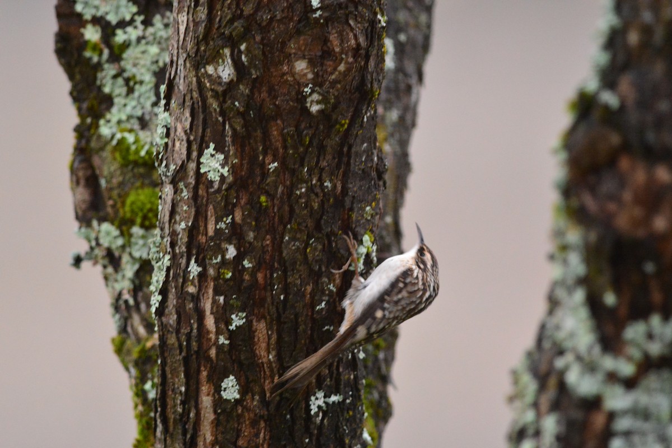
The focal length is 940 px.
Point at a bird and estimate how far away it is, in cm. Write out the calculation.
Location: (373, 306)
Edge pixels: (272, 397), (432, 252)
Apparent span = sqrt((432 - 272)**2 + (397 - 252)**2) = 216 px
Actual span ~ 11.8 cm
Depth = focal length * actual span / apparent span = 940 * 11.8 / 216 = 51.4 cm
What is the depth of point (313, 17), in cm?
42.9
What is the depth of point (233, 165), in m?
0.439
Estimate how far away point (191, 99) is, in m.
0.439
